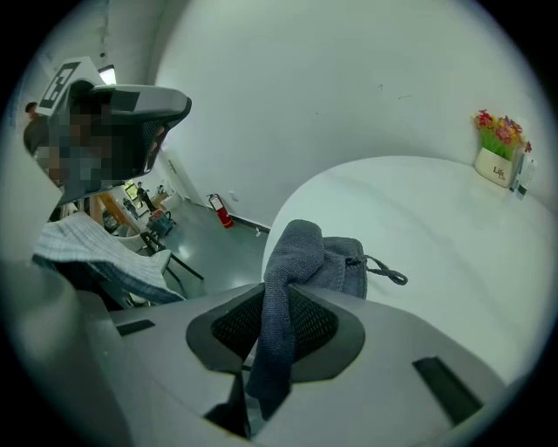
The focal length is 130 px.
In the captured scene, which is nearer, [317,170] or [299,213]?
[299,213]

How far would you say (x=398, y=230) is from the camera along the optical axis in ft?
0.421

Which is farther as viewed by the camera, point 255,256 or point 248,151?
point 255,256

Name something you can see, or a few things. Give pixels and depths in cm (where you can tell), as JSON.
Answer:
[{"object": "round white table", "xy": [418, 235]}, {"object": "dark blue-grey cloth", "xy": [307, 262], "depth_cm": 11.5}]

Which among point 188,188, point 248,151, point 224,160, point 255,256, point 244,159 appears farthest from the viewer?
point 188,188

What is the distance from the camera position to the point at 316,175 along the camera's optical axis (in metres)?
0.300

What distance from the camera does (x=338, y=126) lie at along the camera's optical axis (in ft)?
1.324

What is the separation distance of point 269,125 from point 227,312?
2.443 feet

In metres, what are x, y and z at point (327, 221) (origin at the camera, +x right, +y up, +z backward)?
(0.068, 0.001, -0.178)

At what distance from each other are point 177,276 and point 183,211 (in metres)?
2.037

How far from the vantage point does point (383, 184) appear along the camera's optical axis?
206 mm

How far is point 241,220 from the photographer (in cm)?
157.5

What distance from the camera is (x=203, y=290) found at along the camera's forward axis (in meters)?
1.042

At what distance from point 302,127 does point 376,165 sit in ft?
1.232

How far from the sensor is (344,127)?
39.2cm

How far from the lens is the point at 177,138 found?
1.366 meters

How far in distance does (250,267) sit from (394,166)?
1.166 metres

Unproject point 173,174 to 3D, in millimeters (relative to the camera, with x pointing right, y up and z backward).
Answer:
(-2472, 1135, -2534)
